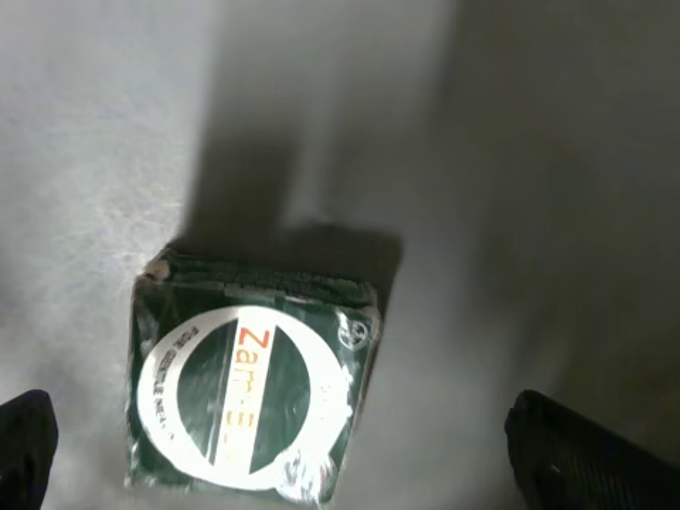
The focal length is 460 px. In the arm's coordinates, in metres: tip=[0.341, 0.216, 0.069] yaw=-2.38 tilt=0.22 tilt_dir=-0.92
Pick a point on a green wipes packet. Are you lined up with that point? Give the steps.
Green wipes packet: at (254, 339)
Going straight down, the gripper lands at: (272, 368)
Offset right in the picture ~ -0.004 m
Offset up in the picture ~ 0.008 m
Picture right, in the arm's axes = (cos(yaw), sin(yaw)) = (cos(-2.38), sin(-2.38)) = (-0.724, -0.690)
Picture up, in the arm's axes = (-sin(yaw), cos(yaw)) = (0.690, -0.724)
Move = offset right * picture right + offset up * picture up = -0.004 * (-0.724, -0.690) + 0.008 * (0.690, -0.724) = (0.008, -0.003) m
Target = tip + move = (0.341, 0.216) + (0.008, -0.003) = (0.349, 0.213) m
Distance to move = sqrt(0.008**2 + (-0.003)**2) = 0.009 m
Lined up (within 0.02 m)? 0.009 < 0.02, so yes
